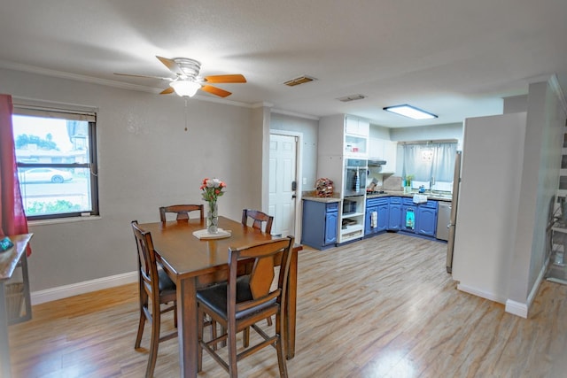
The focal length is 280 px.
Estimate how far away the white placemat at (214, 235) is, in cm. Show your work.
Edges: (192, 234), (231, 232)
True size ≈ 32.2 cm
Size in the image = √((231 − 192)² + (234 − 232)²) = 39 px
Distance from the camera = focal length × true size ÷ size in the image = 280 × 32.2 ÷ 39 = 231.2 cm
